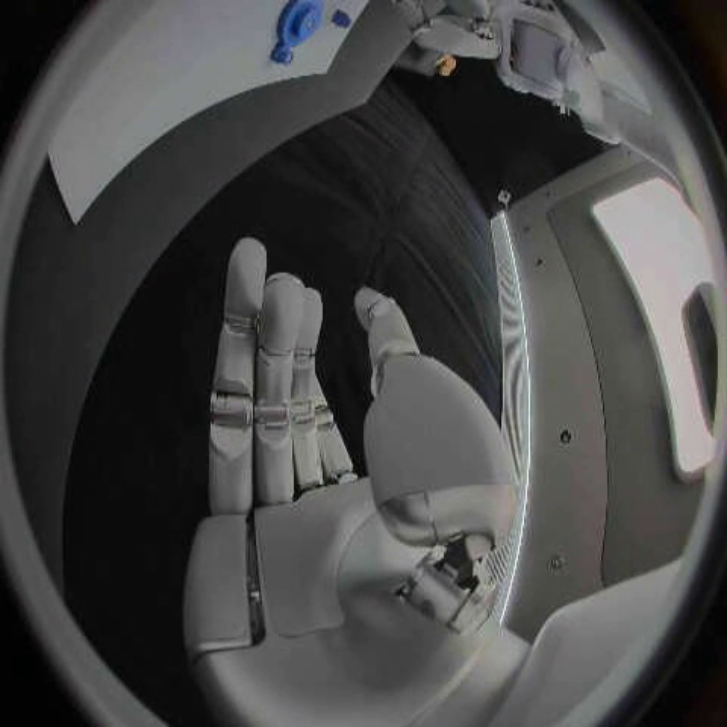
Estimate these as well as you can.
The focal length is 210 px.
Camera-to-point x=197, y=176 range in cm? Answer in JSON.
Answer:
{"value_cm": 16.1}
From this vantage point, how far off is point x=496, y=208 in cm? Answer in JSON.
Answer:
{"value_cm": 218.5}
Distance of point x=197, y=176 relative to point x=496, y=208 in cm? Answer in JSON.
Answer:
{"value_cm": 334.4}
